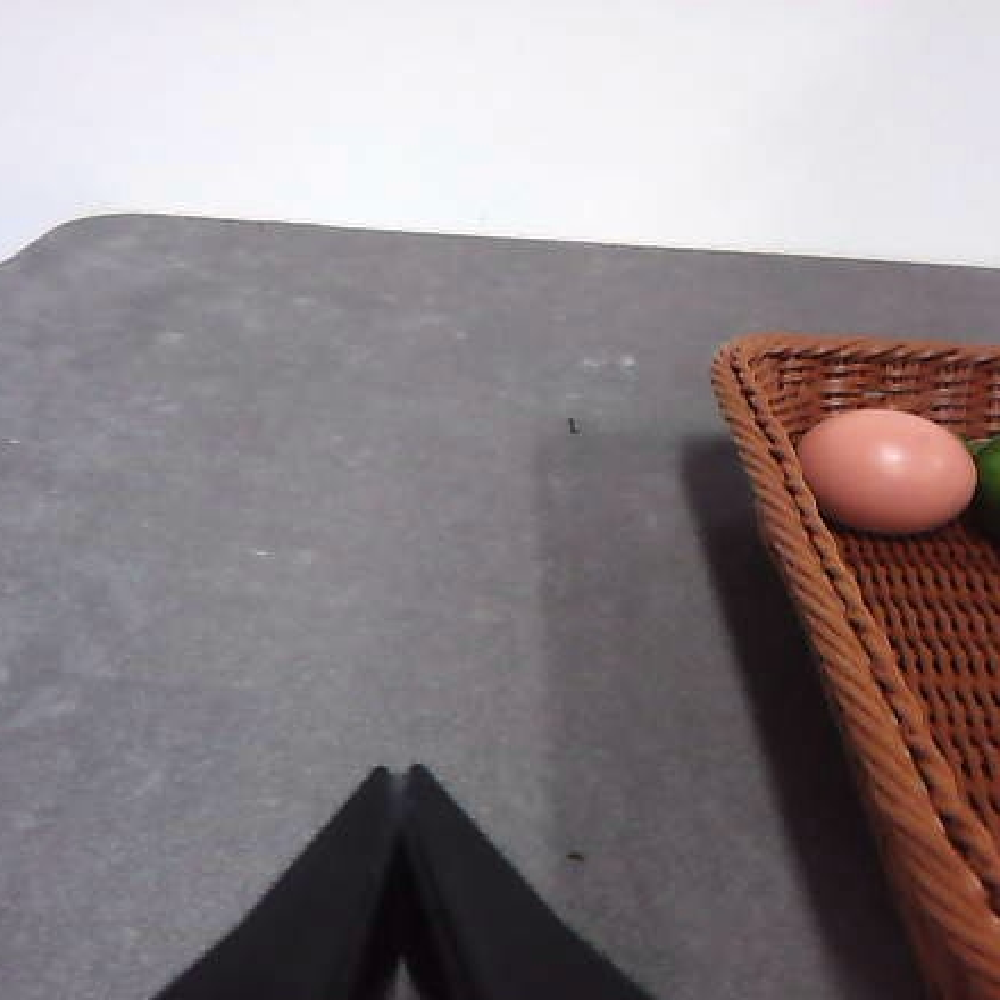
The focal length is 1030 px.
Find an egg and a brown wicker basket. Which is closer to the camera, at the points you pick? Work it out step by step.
Egg: pixel (887, 471), depth: about 35.5 cm
Brown wicker basket: pixel (967, 671), depth: about 31.4 cm
Comparison: 31.4 < 35.5
Answer: brown wicker basket
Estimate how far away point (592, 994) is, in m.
0.075
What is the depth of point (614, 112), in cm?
65.8
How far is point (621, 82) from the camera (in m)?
0.649
